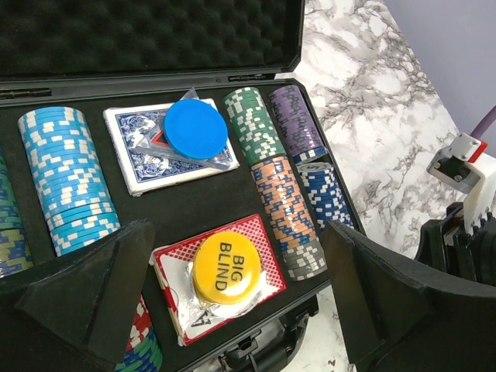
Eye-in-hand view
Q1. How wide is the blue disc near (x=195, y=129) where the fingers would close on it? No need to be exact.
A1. Close to 5 centimetres.

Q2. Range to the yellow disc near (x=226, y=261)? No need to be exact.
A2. Depth: 21 centimetres.

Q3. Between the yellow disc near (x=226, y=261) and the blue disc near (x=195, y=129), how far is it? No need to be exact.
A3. Roughly 10 centimetres.

